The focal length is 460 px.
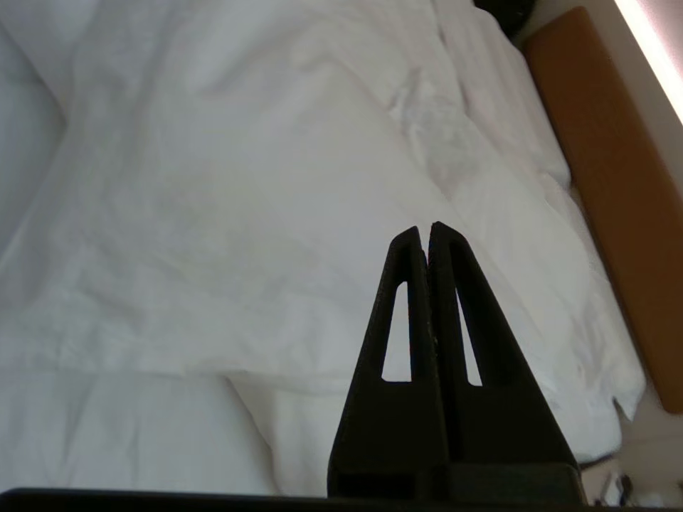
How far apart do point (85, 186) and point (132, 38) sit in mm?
107

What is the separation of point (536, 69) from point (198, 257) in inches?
80.55

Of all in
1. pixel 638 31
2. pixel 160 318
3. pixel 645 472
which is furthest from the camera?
pixel 638 31

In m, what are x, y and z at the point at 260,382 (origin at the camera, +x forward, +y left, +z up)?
(0.342, 0.058, -0.092)

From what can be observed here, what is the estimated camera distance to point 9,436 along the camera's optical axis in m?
0.278

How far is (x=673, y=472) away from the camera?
1280mm

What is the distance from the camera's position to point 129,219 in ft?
0.949

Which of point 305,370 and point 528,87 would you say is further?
point 528,87

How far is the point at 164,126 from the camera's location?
0.993 ft

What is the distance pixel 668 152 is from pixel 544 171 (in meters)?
0.437

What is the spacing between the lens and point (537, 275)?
0.775 metres

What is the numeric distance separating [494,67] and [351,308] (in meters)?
1.388

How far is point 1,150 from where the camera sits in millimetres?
324

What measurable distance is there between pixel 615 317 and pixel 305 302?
4.266 feet

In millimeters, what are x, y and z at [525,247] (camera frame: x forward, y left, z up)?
(772, -318, 14)

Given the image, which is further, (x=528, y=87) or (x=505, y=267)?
(x=528, y=87)

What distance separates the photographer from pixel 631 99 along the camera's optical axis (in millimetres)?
1647

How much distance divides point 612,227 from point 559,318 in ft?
3.078

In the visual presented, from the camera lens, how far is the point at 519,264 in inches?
28.82

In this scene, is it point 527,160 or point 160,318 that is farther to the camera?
point 527,160

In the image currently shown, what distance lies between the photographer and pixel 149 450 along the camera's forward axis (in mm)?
331

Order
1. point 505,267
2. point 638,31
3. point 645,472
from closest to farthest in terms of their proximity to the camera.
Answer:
point 505,267 → point 645,472 → point 638,31

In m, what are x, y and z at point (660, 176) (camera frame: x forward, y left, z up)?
(1.482, -1.092, 0.273)
